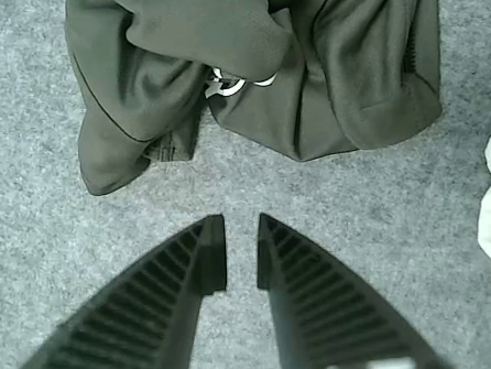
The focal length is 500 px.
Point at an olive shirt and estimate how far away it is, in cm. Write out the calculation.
Position in the image: (318, 3)
Endpoints: (68, 43), (437, 3)
Size in pixels = sqrt((437 - 68)^2 + (43 - 3)^2) = 371 px
True size: about 15.8 cm
Depth = focal length * true size / size in pixels = 500 * 15.8 / 371 = 21.3 cm
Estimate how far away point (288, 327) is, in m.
0.093
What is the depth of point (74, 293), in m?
0.248
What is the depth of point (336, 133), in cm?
22.1
